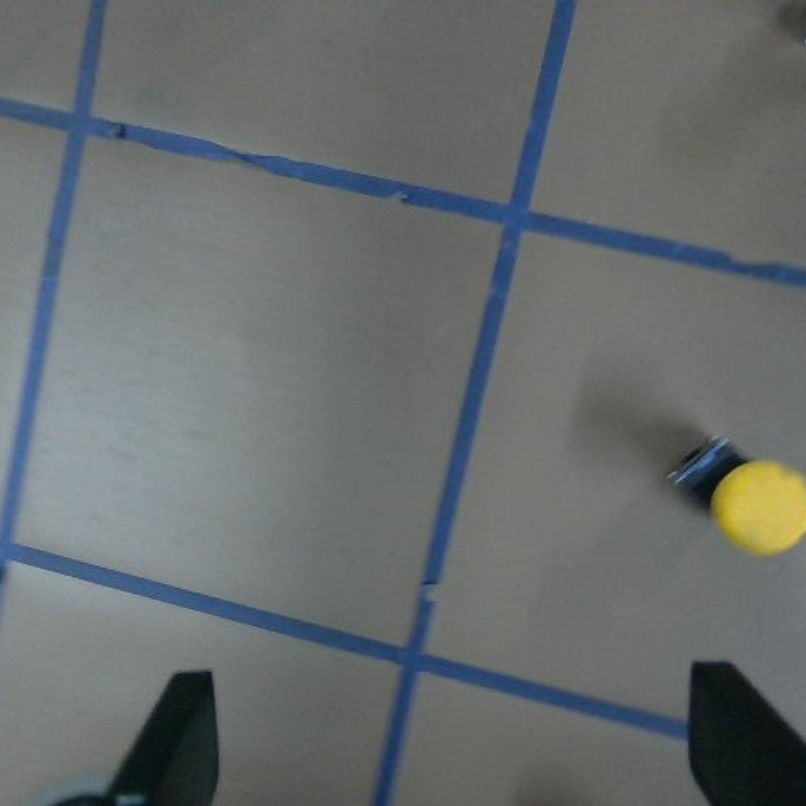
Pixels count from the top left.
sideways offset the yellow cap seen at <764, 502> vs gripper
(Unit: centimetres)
right 14.0 cm
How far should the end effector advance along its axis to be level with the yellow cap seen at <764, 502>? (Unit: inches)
6.2 in
